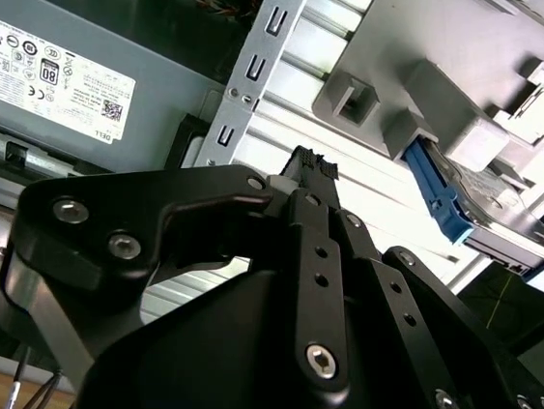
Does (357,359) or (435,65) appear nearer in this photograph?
(357,359)

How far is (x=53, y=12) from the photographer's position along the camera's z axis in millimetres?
180

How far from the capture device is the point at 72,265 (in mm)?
68

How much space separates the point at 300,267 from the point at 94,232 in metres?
0.042

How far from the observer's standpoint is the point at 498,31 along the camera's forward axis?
304 mm

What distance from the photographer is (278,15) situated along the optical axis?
0.159m

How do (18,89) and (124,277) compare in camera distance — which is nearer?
(124,277)

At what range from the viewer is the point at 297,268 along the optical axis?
0.084m

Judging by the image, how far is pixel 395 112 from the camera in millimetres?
350

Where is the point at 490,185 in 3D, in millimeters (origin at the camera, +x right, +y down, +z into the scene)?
(175, -15, 298)

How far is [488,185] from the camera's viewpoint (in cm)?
29.7

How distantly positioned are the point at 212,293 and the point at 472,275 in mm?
465

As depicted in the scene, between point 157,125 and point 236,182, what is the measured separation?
0.119 meters

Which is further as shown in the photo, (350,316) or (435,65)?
(435,65)

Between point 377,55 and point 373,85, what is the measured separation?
0.026 metres

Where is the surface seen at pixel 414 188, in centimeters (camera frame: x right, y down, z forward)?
(15.1, -1.7, 40.1)

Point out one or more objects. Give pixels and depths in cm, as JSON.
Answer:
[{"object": "disk", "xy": [502, 229], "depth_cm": 24.1}]

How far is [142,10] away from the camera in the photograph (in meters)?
0.227
